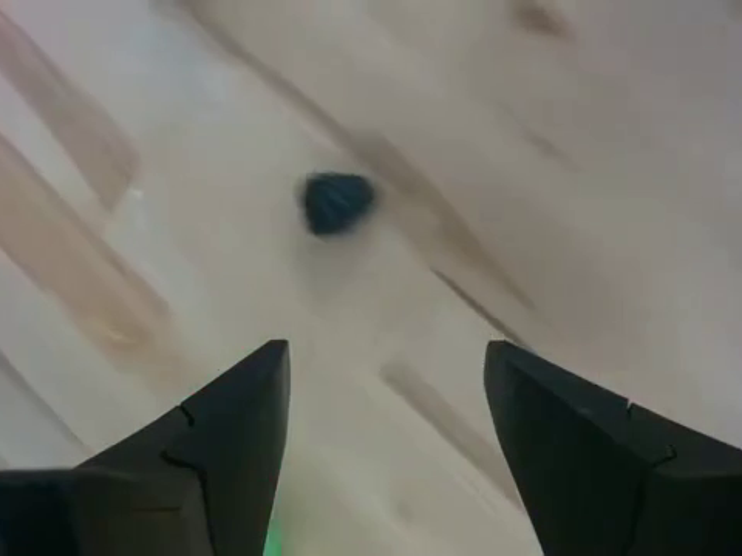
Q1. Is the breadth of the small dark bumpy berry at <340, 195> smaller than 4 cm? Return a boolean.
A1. true

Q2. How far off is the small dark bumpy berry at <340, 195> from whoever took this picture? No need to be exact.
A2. 7 in

